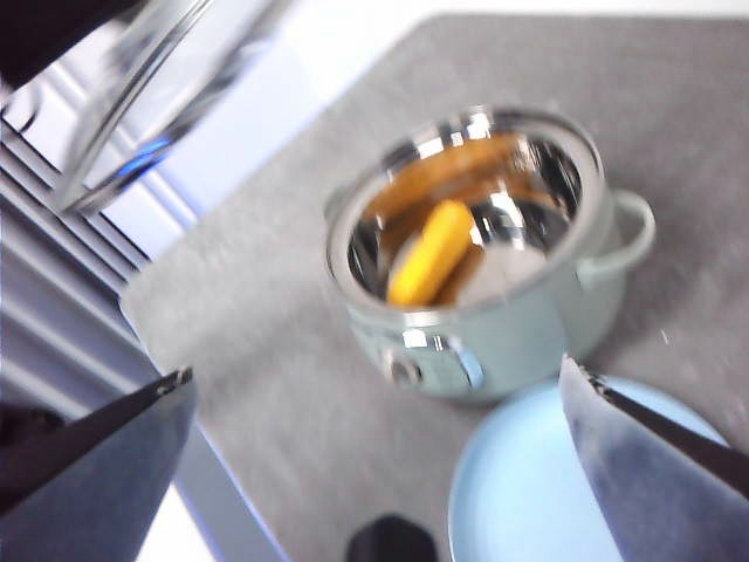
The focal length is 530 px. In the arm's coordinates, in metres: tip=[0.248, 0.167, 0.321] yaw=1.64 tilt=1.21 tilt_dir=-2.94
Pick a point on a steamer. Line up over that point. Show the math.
Steamer: at (515, 317)
Spot straight below the gripper: below the picture
Gap right in the picture ≈ 0.032 m
Gap up in the picture ≈ 0.171 m
Picture right, in the arm's axes = (cos(yaw), sin(yaw)) = (cos(1.64), sin(1.64)) = (-0.069, 0.998)
Picture up, in the arm's axes = (-sin(yaw), cos(yaw)) = (-0.998, -0.069)
Move = gap right * picture right + gap up * picture up = 0.032 * (-0.069, 0.998) + 0.171 * (-0.998, -0.069) = (-0.173, 0.020) m
Goal = tip + move = (0.248, 0.167) + (-0.173, 0.020) = (0.075, 0.187) m
Distance to move = sqrt((-0.173)^2 + 0.020^2) = 0.174 m
Lined up to begin with (within 0.02 m)? 0.174 >= 0.02, so no
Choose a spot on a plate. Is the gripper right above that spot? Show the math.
Plate: at (527, 493)
Spot straight below the gripper: below the picture
Gap right in the picture ≈ 0.007 m
Gap up in the picture ≈ 0.100 m
Picture right, in the arm's axes = (cos(yaw), sin(yaw)) = (cos(1.64), sin(1.64)) = (-0.069, 0.998)
Picture up, in the arm's axes = (-sin(yaw), cos(yaw)) = (-0.998, -0.069)
Move = gap right * picture right + gap up * picture up = 0.007 * (-0.069, 0.998) + 0.100 * (-0.998, -0.069) = (-0.100, 0.000) m
Goal = tip + move = (0.248, 0.167) + (-0.100, 0.000) = (0.148, 0.167) m
Distance to move = sqrt((-0.100)^2 + 0.000^2) = 0.100 m
Lined up (within 0.02 m)? 0.100 >= 0.02, so no
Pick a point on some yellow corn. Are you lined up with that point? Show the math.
Yellow corn: at (433, 251)
Spot straight below the gripper: below the picture
Gap right in the picture ≈ -0.025 m
Gap up in the picture ≈ 0.291 m
Picture right, in the arm's axes = (cos(yaw), sin(yaw)) = (cos(1.64), sin(1.64)) = (-0.069, 0.998)
Picture up, in the arm's axes = (-sin(yaw), cos(yaw)) = (-0.998, -0.069)
Move = gap right * picture right + gap up * picture up = -0.025 * (-0.069, 0.998) + 0.291 * (-0.998, -0.069) = (-0.289, -0.045) m
Goal = tip + move = (0.248, 0.167) + (-0.289, -0.045) = (-0.041, 0.122) m
Distance to move = sqrt((-0.289)^2 + (-0.045)^2) = 0.292 m
Lined up (within 0.02 m)? 0.292 >= 0.02, so no
